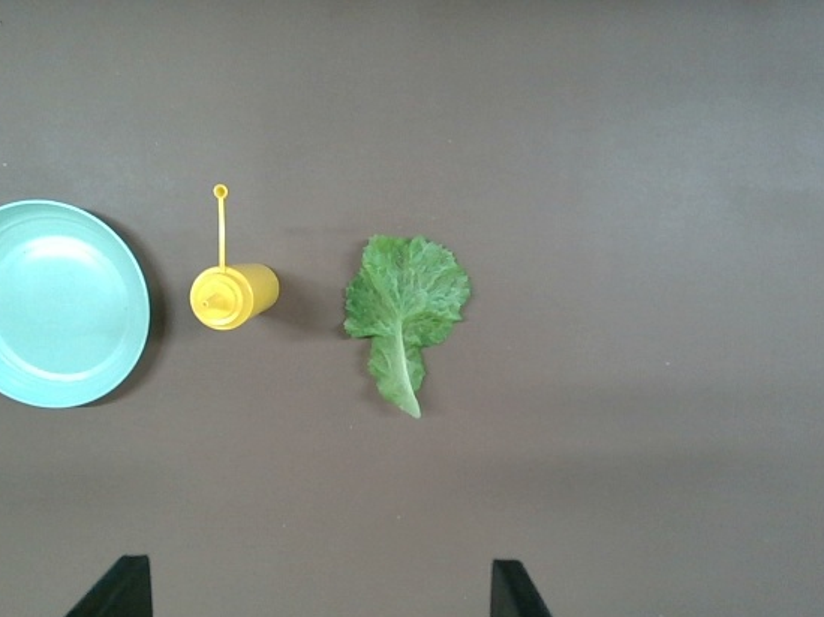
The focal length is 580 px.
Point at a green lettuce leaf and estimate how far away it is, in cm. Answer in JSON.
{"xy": [409, 291], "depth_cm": 55.1}
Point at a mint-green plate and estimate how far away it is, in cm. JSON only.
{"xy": [47, 307], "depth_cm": 56.6}
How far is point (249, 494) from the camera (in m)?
0.605
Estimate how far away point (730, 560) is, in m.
0.616
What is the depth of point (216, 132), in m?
0.545
